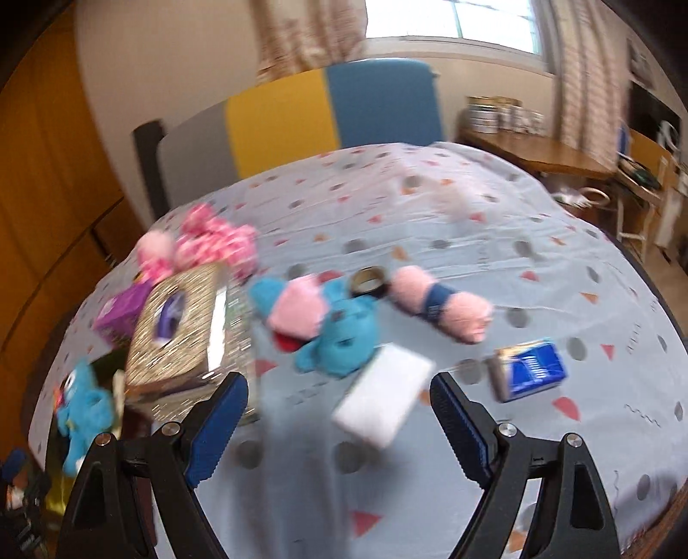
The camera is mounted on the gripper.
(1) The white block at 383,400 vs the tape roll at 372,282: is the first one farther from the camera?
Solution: no
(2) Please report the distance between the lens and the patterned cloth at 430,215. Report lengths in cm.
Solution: 41.6 centimetres
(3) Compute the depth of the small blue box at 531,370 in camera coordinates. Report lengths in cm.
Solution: 19.1 centimetres
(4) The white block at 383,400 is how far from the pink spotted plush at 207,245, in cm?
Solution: 30.7 centimetres
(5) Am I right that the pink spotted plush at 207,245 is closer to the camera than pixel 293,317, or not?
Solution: no
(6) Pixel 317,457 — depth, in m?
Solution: 0.206 metres
